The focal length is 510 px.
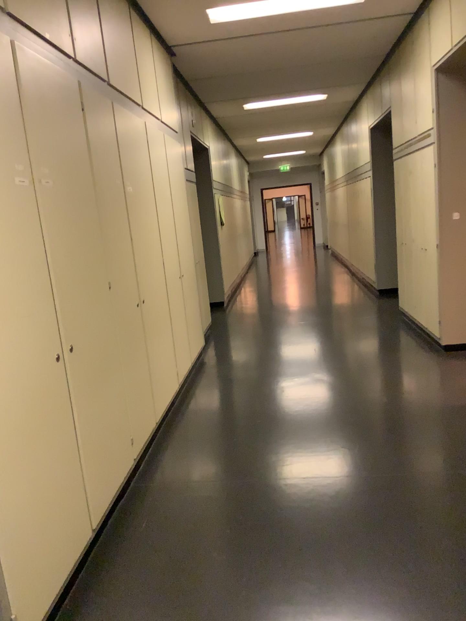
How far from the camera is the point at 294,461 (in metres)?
2.94

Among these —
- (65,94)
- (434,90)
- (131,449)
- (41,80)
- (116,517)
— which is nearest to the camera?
(41,80)

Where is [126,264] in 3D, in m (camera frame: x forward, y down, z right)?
(2.97, -0.23, -0.61)

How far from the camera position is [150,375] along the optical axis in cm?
334

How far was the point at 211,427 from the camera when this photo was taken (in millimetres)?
3527

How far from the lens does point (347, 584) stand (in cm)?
196

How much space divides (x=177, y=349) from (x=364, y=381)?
153 centimetres

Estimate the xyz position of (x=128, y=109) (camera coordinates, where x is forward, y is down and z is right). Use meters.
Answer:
(3.34, -1.27, -0.67)

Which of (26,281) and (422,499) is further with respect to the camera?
(422,499)

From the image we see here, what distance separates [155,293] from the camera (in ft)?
11.6

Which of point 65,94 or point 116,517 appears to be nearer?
point 65,94

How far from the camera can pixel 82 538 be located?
214 cm

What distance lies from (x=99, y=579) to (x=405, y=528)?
131 cm

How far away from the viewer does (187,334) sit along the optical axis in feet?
15.5

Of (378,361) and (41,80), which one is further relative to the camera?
(378,361)

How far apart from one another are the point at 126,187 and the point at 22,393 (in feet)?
5.64

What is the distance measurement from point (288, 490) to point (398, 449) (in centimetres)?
74

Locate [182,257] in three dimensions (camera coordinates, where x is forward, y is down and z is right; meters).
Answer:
(4.66, -0.42, -0.45)

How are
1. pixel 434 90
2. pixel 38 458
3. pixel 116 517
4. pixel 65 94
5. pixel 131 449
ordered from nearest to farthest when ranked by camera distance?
pixel 38 458
pixel 65 94
pixel 116 517
pixel 131 449
pixel 434 90

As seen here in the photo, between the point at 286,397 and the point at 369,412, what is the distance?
67cm

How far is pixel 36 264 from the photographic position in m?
1.90

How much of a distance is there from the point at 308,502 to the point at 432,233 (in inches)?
111

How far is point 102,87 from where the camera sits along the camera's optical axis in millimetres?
2836
